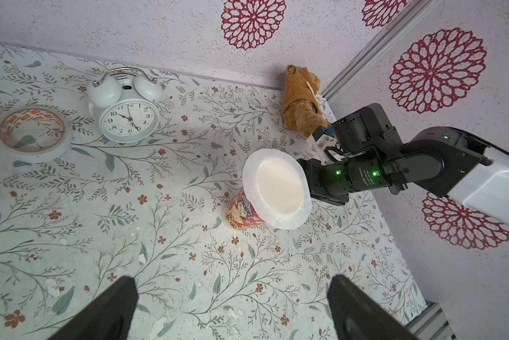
Given the location of the white alarm clock located at column 123, row 95, what camera-frame translation (left/right, up/down, forward/back) would bring the tape roll located at column 31, row 132 to it? In m, please. Use signs: + is right and up and forward.
=> (0.169, 0.051, -0.023)
Compared with 0.07m, is the white alarm clock wider? Return a boolean.
=> true
